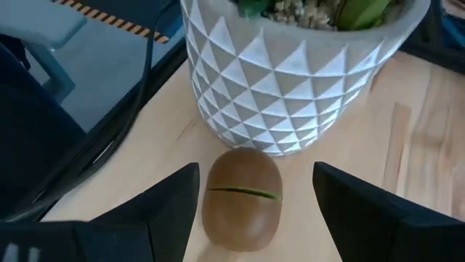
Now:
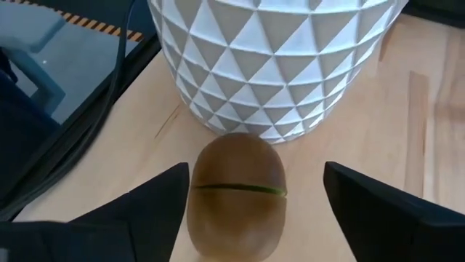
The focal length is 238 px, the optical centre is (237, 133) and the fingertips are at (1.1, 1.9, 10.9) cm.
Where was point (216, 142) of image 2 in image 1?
[227, 154]
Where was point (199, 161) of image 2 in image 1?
[213, 169]
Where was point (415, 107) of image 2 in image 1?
[395, 134]
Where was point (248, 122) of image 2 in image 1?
[255, 139]
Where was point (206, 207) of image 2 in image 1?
[217, 205]
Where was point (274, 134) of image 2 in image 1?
[275, 149]
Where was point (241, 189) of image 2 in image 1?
[246, 193]
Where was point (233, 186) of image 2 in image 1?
[239, 190]
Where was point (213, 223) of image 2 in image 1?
[222, 217]
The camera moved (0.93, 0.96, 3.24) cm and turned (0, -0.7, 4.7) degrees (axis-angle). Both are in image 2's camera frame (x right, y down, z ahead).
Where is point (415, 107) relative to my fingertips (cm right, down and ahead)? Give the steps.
In image 1: (395, 134)
Lens distortion: small
Without the rotation = (395, 134) rotated by (0, 0.7, -4.7) degrees = (399, 121)
Shift in x = 399 - 415 = -16 px
Pixels from centre = 399 - 237 = 162 px
Depth = (focal length × move right - pixels from centre × move ahead) / shift = (238 × 0.93 - 162 × 3.24) / (-16) = (221.34 - 524.88) / (-16) = -303.54 / (-16) = 19.0 cm
Right of the camera = (x - centre x) × depth / focal length = (415 - 237) × 19.0 / 238 = 14.2 cm
Down from the camera = (y - centre y) × depth / focal length = (107 - 133) × 19.0 / 238 = -2.1 cm
Offset = (right, down, depth) - fingertips = (14.2, -2.1, 19.0) - (1.1, 1.9, 10.9) = (13.1, -4.0, 8.1) cm
Would closing now pinch that exact spot? no
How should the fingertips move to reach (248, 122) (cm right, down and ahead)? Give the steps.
In image 1: (255, 139)
Lens distortion: small
Without the rotation = (255, 139) rotated by (0, 0.7, -4.7) degrees = (258, 137)
Shift in y = 137 - 122 = 15 px
Pixels from centre = 137 - 133 = 4 px
Depth = (focal length × move down - pixels from centre × move ahead) / shift = (238 × 0.96 - 4 × 3.24) / 15 = (228.48 - 12.96) / 15 = 215.52 / 15 = 14.4 cm
Right of the camera = (x - centre x) × depth / focal length = (248 - 237) × 14.4 / 238 = 0.7 cm
Down from the camera = (y - centre y) × depth / focal length = (122 - 133) × 14.4 / 238 = -0.7 cm
Offset = (right, down, depth) - fingertips = (0.7, -0.7, 14.4) - (1.1, 1.9, 10.9) = (-0.4, -2.6, 3.5) cm
Would closing now pinch that exact spot? no
